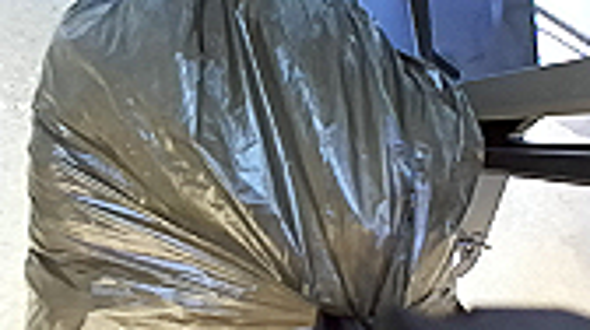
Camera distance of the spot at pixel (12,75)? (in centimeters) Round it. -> ~51 cm
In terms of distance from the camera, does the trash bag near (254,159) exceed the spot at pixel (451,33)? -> No
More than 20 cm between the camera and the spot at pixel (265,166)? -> No
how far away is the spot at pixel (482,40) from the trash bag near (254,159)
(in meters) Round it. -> ~0.57 m
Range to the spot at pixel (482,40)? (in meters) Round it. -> ~0.54 m
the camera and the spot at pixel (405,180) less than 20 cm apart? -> Yes
